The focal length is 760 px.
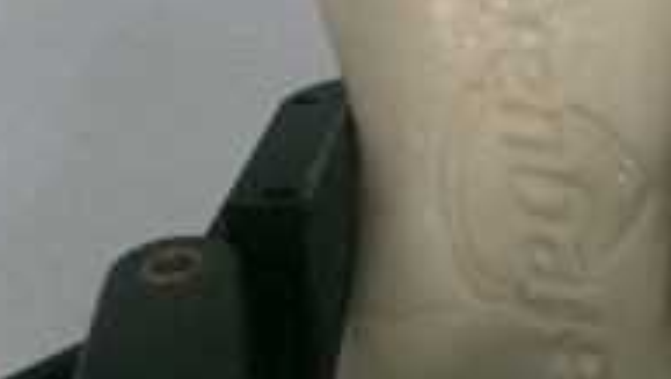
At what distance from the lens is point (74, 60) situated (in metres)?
0.16

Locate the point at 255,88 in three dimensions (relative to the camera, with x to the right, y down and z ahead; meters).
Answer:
(-0.016, -0.021, 0.160)

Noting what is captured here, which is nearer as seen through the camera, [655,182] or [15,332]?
[655,182]

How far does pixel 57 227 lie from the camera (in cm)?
15.9

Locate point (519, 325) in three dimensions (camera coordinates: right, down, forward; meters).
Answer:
(0.018, 0.013, 0.074)

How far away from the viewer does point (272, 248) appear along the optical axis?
2.98 inches

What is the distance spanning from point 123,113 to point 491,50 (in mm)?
106

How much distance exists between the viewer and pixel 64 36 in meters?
0.17

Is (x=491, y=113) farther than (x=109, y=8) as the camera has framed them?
No

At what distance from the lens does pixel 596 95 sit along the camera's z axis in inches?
2.81

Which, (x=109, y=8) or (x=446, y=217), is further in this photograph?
(x=109, y=8)

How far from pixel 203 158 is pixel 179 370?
9.9cm

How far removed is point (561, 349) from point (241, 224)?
34 millimetres

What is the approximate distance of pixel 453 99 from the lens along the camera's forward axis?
7.3 centimetres

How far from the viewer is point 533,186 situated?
0.238ft

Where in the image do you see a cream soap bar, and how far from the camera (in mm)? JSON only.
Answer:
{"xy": [523, 175], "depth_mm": 73}

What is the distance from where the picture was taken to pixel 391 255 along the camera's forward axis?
0.08 metres

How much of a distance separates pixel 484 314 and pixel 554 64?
0.03m
